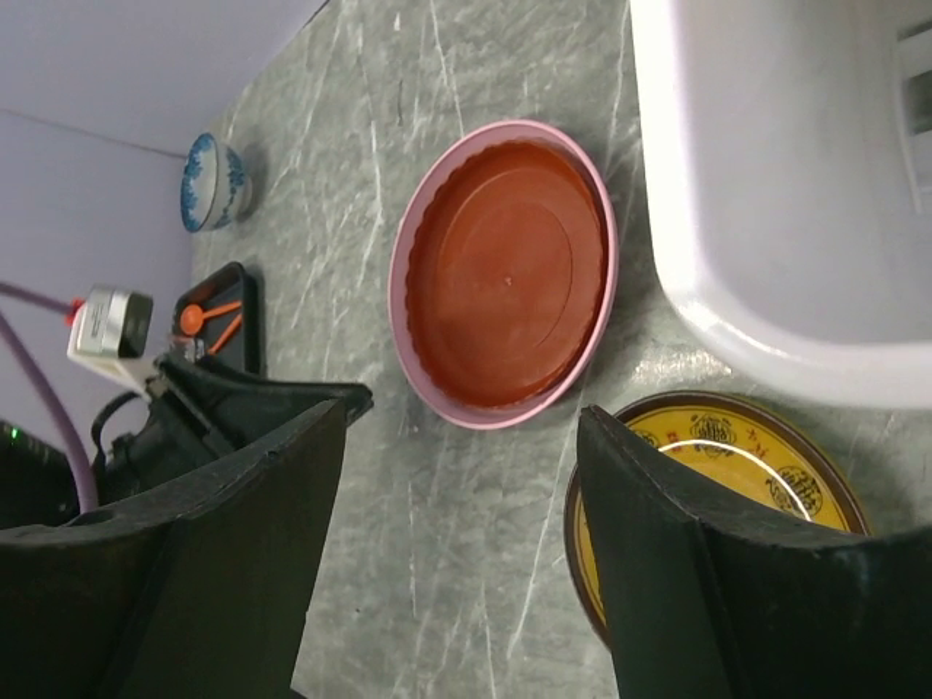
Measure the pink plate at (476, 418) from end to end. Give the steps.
Physical span ≈ 19.4 cm
Edge pixels: (473, 427), (534, 121)
Span in pixels = √((534 - 473)² + (427 - 121)²) = 312 px
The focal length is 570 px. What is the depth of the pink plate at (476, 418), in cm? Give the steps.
Distance from the camera = focal length · physical span / span in pixels = 570 · 19.4 / 312 = 35.4 cm
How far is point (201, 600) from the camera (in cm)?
7.6
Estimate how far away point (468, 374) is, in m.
0.402
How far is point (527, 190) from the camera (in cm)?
37.5
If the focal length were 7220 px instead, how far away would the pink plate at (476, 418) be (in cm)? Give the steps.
Distance from the camera = focal length · physical span / span in pixels = 7220 · 19.4 / 312 = 448.9 cm
